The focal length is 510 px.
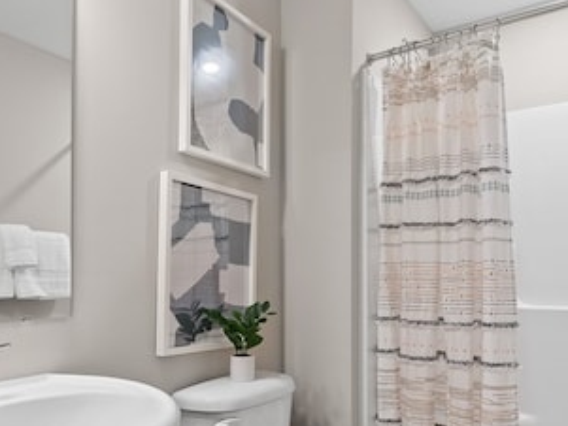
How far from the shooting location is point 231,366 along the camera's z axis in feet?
5.20

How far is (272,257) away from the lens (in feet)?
6.26

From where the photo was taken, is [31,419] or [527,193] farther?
[527,193]

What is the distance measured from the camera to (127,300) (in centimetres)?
137

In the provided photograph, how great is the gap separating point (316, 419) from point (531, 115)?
1703mm

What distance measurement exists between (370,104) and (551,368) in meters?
1.38

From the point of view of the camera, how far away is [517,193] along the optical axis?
241 cm

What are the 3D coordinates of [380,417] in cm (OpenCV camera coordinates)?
(33, 70, 167)

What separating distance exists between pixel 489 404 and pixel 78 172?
1.32 metres

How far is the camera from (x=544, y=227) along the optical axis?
92.0 inches

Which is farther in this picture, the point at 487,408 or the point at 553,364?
the point at 553,364

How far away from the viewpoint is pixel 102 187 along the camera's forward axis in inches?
52.8

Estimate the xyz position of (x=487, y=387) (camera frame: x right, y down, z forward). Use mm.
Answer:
(611, 527, 1484)

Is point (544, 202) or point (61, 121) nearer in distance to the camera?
point (61, 121)

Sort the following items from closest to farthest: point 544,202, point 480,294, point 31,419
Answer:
point 31,419
point 480,294
point 544,202

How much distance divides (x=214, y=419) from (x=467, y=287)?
0.87 meters

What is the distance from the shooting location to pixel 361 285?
1.77 meters

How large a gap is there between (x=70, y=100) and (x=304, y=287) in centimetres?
99

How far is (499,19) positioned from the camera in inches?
64.6

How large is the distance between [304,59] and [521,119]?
1136mm

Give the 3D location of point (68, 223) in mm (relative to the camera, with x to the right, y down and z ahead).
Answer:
(-517, 31, 1237)

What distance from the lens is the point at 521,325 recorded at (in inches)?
89.1

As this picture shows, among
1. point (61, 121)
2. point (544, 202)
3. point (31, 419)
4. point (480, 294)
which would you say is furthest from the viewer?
point (544, 202)
